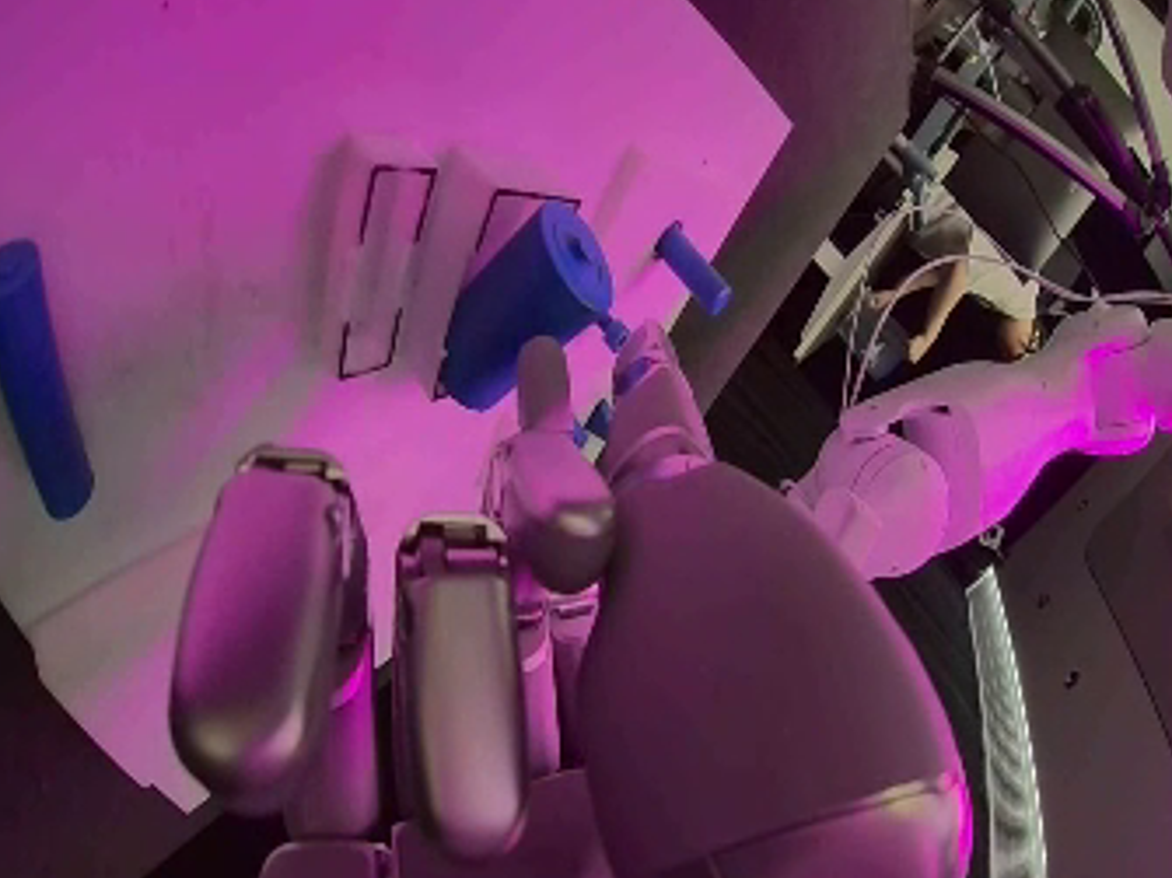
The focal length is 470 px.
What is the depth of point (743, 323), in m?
0.583
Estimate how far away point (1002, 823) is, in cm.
153.1
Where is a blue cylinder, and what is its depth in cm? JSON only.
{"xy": [547, 278], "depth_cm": 11.9}
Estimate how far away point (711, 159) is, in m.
0.220
